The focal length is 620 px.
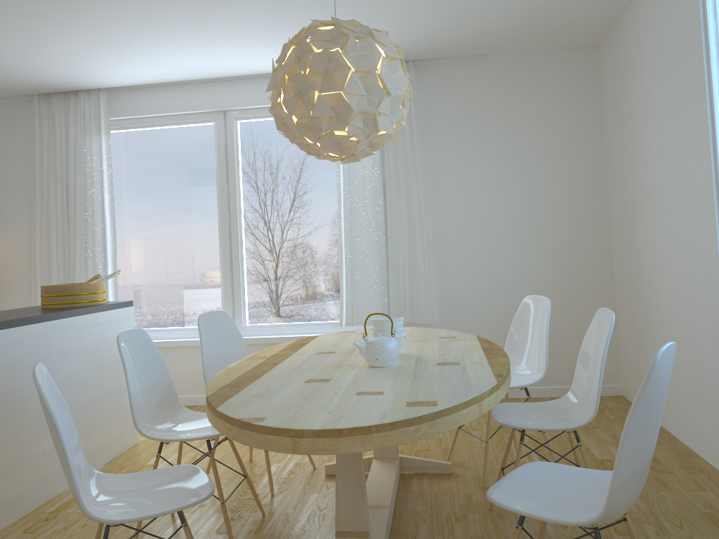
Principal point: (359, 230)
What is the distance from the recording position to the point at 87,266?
5217 mm

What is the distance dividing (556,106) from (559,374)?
209cm

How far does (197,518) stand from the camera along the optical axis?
9.38 ft

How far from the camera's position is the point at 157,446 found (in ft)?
13.3

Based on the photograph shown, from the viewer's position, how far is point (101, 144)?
17.3 feet

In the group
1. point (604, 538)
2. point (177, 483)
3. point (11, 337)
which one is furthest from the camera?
point (11, 337)

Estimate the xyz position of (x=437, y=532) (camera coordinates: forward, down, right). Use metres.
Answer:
(2.60, 1.26, 0.33)

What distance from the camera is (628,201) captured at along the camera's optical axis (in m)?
4.32

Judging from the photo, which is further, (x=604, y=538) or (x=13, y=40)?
(x=13, y=40)

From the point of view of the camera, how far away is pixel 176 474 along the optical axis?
2096 millimetres

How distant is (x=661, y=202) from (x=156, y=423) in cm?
303

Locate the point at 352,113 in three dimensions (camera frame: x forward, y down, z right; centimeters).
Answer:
(250, -47, -3)

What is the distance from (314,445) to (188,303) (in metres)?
3.93

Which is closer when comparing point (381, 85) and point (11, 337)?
point (381, 85)

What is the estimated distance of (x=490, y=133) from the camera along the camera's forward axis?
494 centimetres

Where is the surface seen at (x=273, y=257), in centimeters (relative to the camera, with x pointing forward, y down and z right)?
(523, 23, -72)

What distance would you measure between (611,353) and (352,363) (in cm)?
298

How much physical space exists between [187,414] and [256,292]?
2377 mm

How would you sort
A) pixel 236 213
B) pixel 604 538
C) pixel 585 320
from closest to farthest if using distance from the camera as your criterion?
pixel 604 538 → pixel 585 320 → pixel 236 213

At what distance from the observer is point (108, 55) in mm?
4461

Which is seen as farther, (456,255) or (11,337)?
(456,255)

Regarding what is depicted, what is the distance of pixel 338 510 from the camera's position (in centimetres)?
206

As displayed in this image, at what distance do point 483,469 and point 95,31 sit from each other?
3516 millimetres
